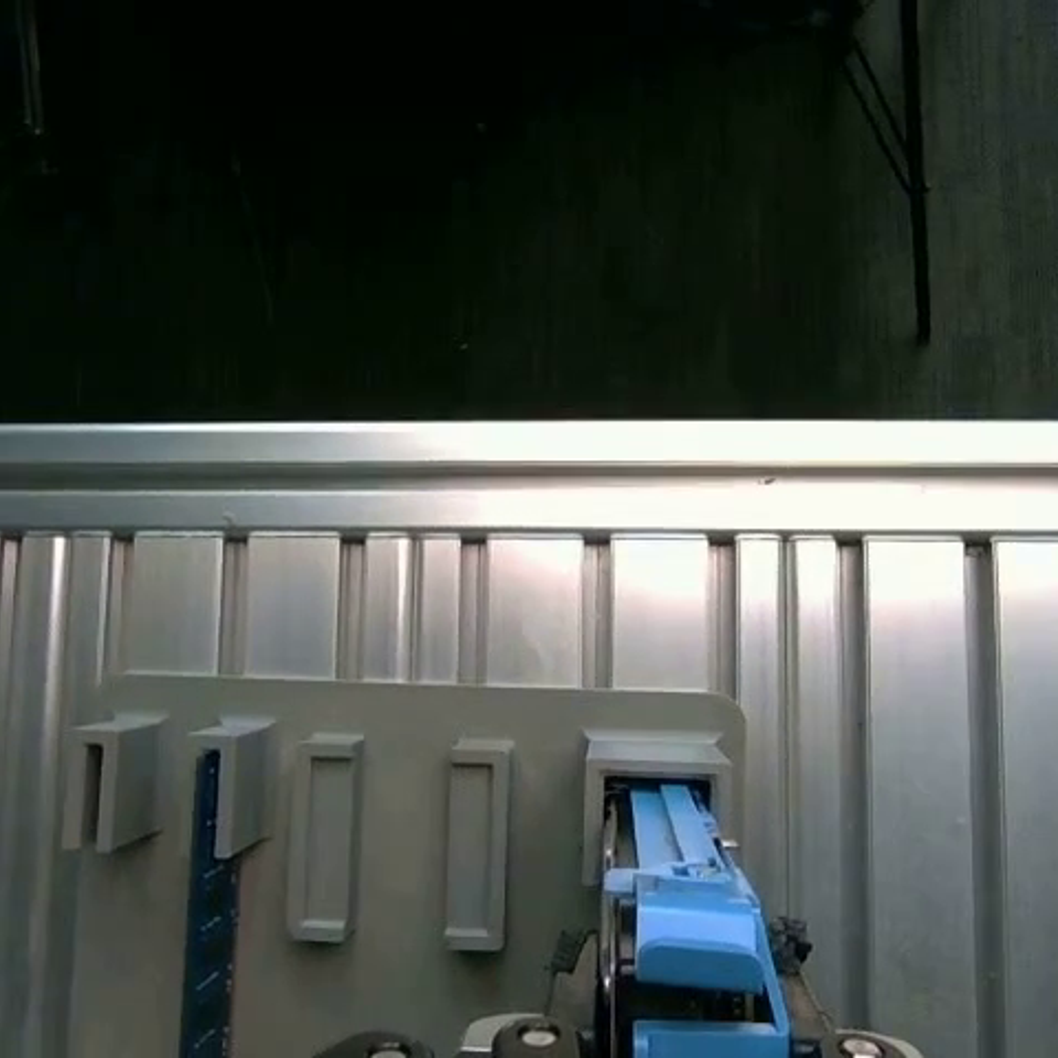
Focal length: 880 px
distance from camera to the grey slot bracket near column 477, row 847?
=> Approximately 258 mm.
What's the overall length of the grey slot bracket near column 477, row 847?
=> It's 61 mm long.
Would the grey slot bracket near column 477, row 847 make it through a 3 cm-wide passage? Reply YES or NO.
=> YES
